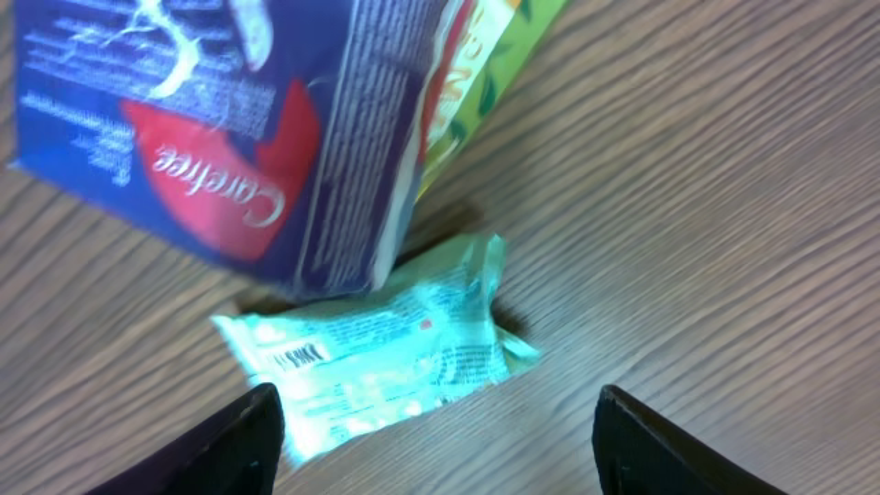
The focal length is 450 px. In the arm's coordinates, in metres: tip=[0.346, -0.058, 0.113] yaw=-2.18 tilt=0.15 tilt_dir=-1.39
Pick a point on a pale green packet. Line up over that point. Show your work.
Pale green packet: pixel (367, 359)
Spot straight below the gripper: (410, 241)
Offset right in the image ≈ -0.022 m
Offset up in the image ≈ -0.049 m
Image right, in the arm's axes = (cos(yaw), sin(yaw)) = (cos(-2.18), sin(-2.18)) = (-0.572, -0.820)
Image up, in the arm's axes = (-sin(yaw), cos(yaw)) = (0.820, -0.572)
Move = offset right × image right + offset up × image up = -0.022 × (-0.572, -0.820) + (-0.049) × (0.820, -0.572) = (-0.028, 0.046) m
New position = tip + move = (0.346, -0.058) + (-0.028, 0.046) = (0.318, -0.012) m
Distance to move = √((-0.028)² + 0.046²) = 0.054 m
Lined up to begin with (within 0.02 m)? 0.054 ≥ 0.02, so no
